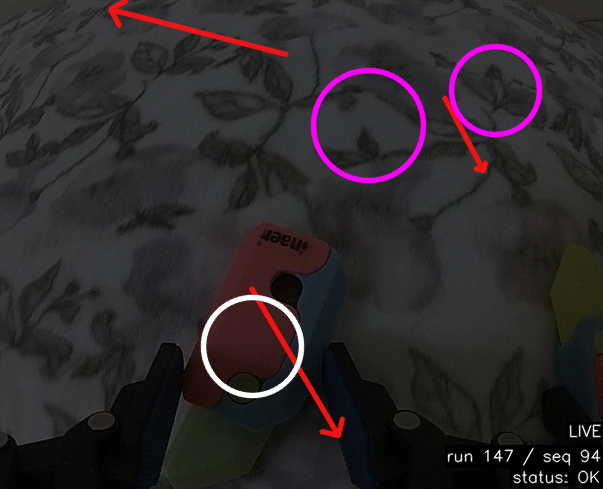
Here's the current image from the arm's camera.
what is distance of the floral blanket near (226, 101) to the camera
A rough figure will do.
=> 7 inches.
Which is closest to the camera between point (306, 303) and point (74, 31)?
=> Point (306, 303).
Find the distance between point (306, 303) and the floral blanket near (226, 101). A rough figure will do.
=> 5 inches.
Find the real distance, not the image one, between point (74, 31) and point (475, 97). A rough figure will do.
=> 13 inches.
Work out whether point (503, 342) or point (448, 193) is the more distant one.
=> Point (448, 193).
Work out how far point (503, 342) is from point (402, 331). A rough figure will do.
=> 2 inches.
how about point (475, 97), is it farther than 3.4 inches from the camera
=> Yes.
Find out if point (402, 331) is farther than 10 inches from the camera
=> No.
